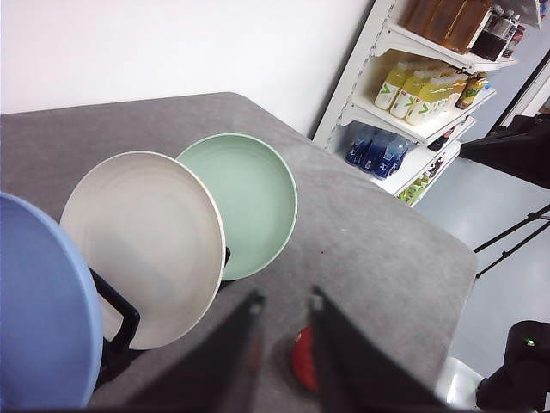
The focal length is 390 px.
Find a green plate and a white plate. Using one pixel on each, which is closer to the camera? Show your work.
Green plate: at (247, 176), depth: about 55.6 cm
White plate: at (142, 218), depth: about 43.8 cm
Compare the depths: 43.8 < 55.6
Answer: white plate
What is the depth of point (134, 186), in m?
0.439
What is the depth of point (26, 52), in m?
0.651
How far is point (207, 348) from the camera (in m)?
0.087
